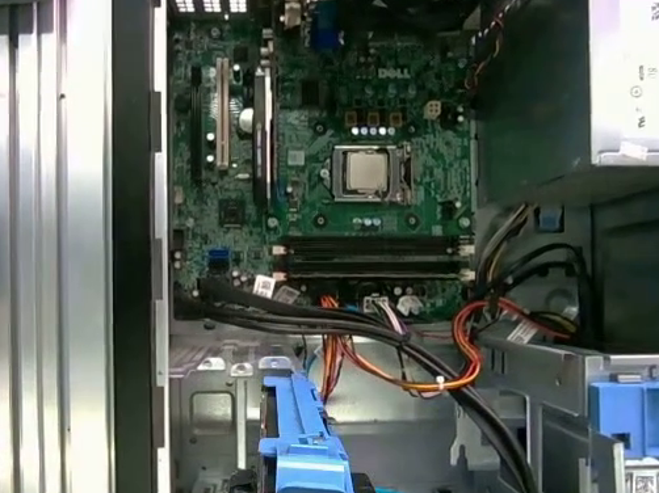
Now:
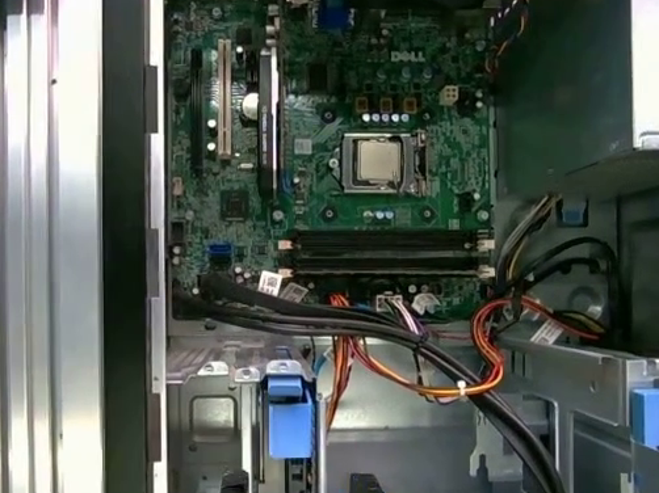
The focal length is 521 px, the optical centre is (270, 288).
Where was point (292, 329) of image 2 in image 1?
[285, 329]
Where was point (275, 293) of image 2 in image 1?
[269, 295]
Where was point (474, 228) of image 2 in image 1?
[456, 234]
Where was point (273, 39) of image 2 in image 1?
[267, 60]
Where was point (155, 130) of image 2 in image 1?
[159, 146]
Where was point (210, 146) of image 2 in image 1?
[209, 157]
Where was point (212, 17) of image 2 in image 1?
[210, 36]
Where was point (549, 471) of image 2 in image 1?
[519, 459]
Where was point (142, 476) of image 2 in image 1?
[147, 464]
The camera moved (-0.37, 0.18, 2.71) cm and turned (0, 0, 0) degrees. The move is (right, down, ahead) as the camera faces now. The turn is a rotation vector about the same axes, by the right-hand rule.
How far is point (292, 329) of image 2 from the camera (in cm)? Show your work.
Match in image 1: (285, 329)
Lens distortion: small
Corrected for the turn = (285, 329) rotated by (0, 0, 0) degrees = (285, 329)
Parallax in x = 285 − 292 = -7 px, too small to triangulate
Depth by eye ≈ 31.8 cm
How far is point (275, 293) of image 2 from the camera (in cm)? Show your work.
Match in image 1: (269, 295)
Lens distortion: small
Corrected for the turn = (269, 295) rotated by (0, 0, 0) degrees = (269, 295)
Parallax in x = 269 − 275 = -6 px, too small to triangulate
Depth by eye ≈ 32.1 cm
